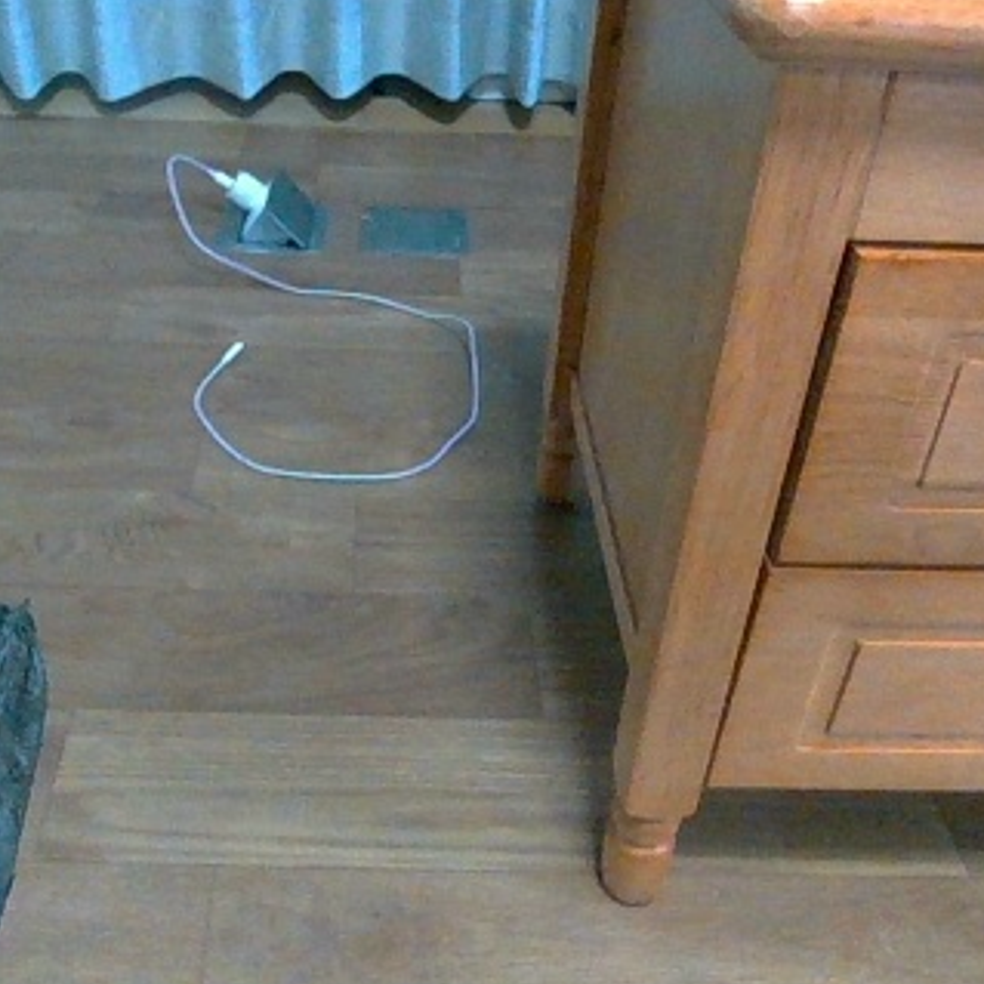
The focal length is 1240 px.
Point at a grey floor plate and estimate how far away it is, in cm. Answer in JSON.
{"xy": [417, 232], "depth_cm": 139.6}
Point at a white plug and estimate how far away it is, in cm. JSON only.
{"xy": [245, 192], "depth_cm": 140.5}
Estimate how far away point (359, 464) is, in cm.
102.9
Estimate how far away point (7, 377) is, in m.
1.12
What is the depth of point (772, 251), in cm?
43.3
